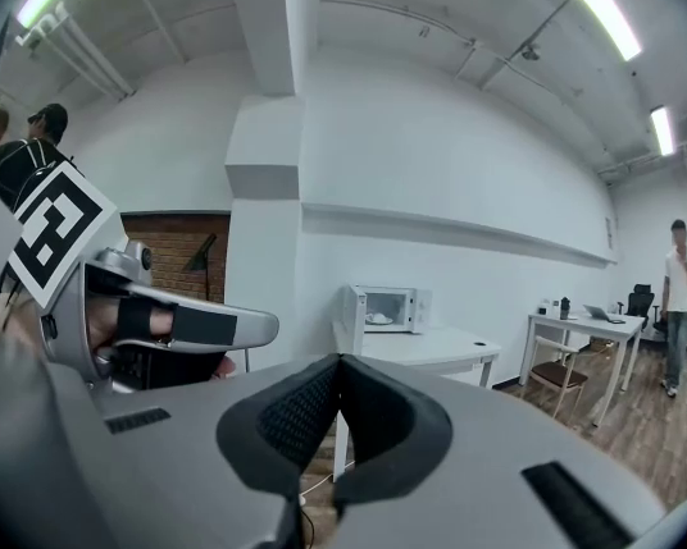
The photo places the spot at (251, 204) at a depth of 101.1 cm.
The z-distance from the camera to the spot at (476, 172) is 118.2 cm.
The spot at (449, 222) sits 122.4 cm from the camera.
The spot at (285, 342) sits 105.5 cm from the camera.
